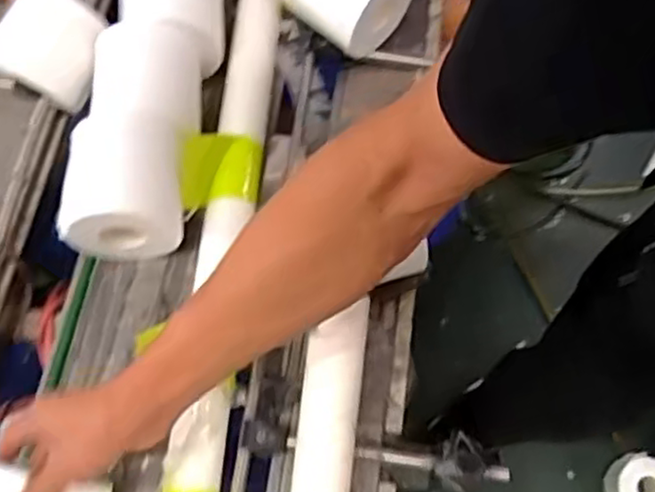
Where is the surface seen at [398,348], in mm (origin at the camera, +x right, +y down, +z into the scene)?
(65, 93, 644)

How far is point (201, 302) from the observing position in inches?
17.89

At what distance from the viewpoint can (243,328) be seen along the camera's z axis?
45.9 centimetres

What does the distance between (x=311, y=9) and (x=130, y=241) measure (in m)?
0.298

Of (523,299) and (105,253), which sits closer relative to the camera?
(105,253)

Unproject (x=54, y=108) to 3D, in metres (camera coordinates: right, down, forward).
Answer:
(-0.291, -0.147, 0.733)

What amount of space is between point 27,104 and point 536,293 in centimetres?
104.5

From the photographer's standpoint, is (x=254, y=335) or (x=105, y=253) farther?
(x=105, y=253)

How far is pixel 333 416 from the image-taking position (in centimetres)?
55.6

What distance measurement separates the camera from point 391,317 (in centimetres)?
65.2

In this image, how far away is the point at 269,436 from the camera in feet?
1.926

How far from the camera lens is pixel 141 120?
1.990 feet

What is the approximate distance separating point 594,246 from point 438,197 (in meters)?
1.122

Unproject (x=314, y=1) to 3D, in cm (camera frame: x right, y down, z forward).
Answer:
(-1.4, -24.8, 70.0)

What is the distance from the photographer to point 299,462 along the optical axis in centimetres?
56.1

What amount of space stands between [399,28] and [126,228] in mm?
387

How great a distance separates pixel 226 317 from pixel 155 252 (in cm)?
24.2

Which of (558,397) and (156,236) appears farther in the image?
(558,397)

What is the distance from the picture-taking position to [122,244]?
25.56 inches

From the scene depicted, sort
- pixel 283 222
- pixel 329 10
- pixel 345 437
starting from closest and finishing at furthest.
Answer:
1. pixel 283 222
2. pixel 345 437
3. pixel 329 10

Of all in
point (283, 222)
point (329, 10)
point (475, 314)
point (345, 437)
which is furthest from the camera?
point (475, 314)

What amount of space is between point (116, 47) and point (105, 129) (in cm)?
9.1

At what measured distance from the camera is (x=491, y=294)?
4.692ft
